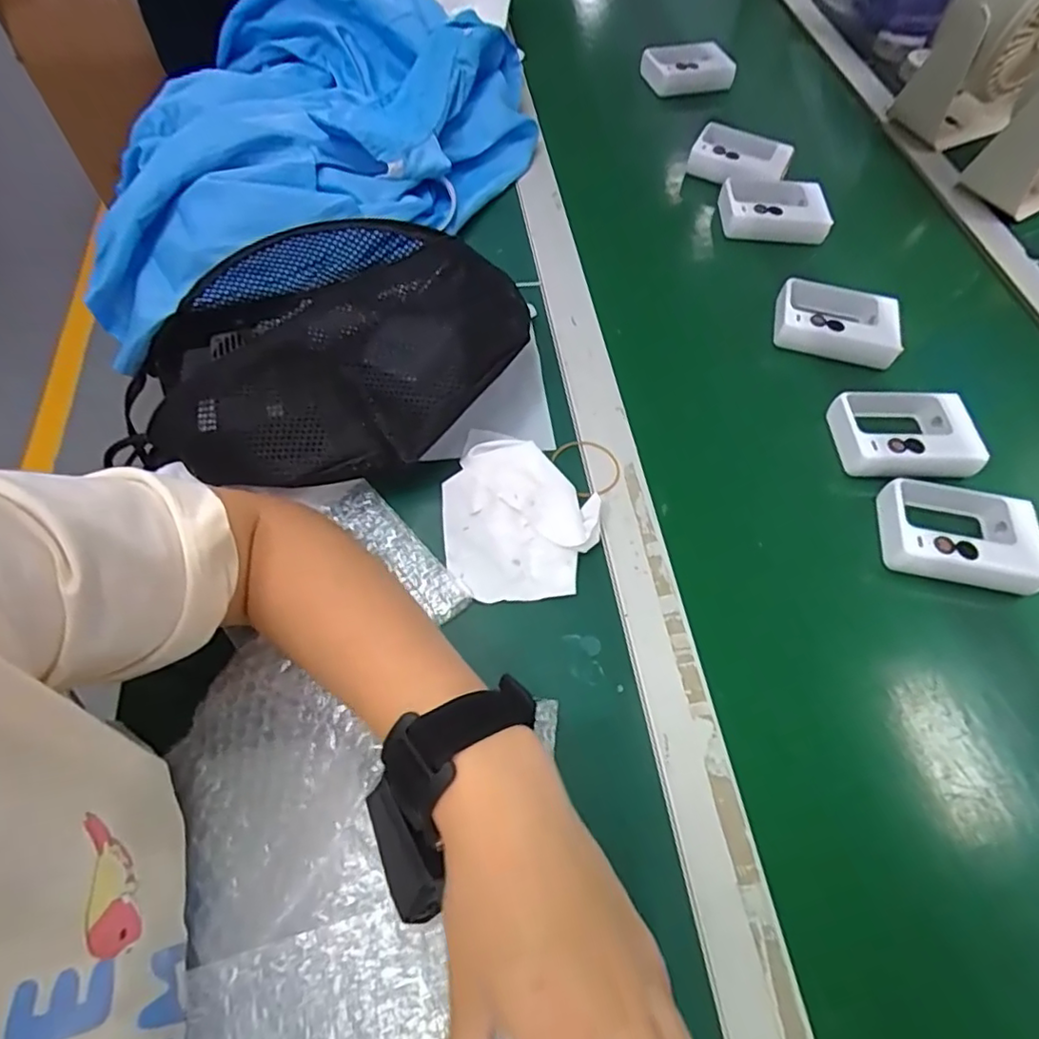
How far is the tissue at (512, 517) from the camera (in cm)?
41.0
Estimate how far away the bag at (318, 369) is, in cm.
43.7
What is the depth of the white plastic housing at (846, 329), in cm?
52.2
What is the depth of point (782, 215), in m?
0.585
